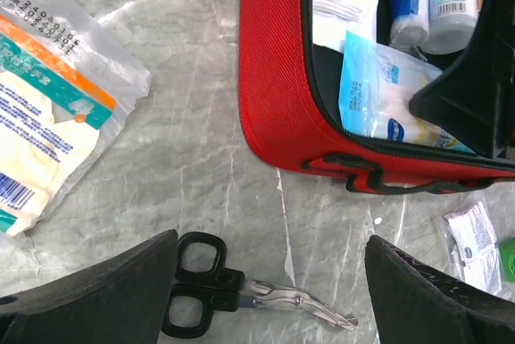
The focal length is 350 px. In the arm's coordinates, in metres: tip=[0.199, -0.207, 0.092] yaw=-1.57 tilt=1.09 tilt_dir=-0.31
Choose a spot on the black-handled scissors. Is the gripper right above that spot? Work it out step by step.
Black-handled scissors: pixel (201, 286)
Going straight down, the gripper lands at: (213, 240)
Error right in the picture ≈ -0.007 m
Error up in the picture ≈ -0.027 m
Picture right, in the arm's axes = (cos(yaw), sin(yaw)) = (cos(-1.57), sin(-1.57)) = (0.001, -1.000)
Picture up, in the arm's axes = (-sin(yaw), cos(yaw)) = (1.000, 0.001)
Move = error right × picture right + error up × picture up = -0.007 × (0.001, -1.000) + (-0.027) × (1.000, 0.001) = (-0.027, 0.007) m
Goal = tip + move = (0.199, -0.207) + (-0.027, 0.007) = (0.172, -0.200) m
Distance to move = √((-0.027)² + 0.007²) = 0.028 m
Lined up (within 0.02 m)? 0.028 ≥ 0.02, so no
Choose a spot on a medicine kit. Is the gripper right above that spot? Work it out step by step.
Medicine kit: pixel (278, 100)
Going straight down, the gripper lands at: (213, 240)
Error right in the picture ≈ 0.016 m
Error up in the picture ≈ 0.075 m
Picture right, in the arm's axes = (cos(yaw), sin(yaw)) = (cos(-1.57), sin(-1.57)) = (0.001, -1.000)
Picture up, in the arm's axes = (-sin(yaw), cos(yaw)) = (1.000, 0.001)
Move = error right × picture right + error up × picture up = 0.016 × (0.001, -1.000) + 0.075 × (1.000, 0.001) = (0.075, -0.016) m
Goal = tip + move = (0.199, -0.207) + (0.075, -0.016) = (0.274, -0.223) m
Distance to move = √(0.075² + (-0.016)²) = 0.077 m
Lined up (within 0.02 m)? 0.077 ≥ 0.02, so no
